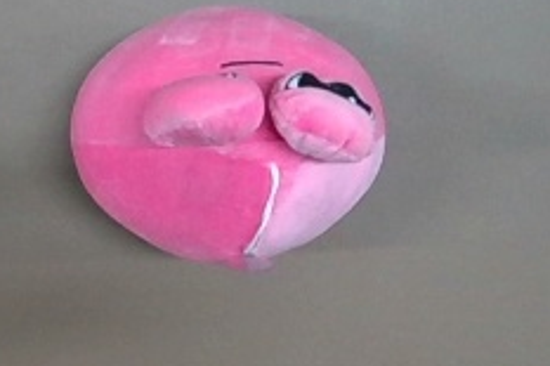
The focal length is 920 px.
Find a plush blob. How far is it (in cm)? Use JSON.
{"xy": [227, 123], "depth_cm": 43.8}
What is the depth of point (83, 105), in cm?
55.2
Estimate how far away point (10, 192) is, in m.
0.638
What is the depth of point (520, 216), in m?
0.639
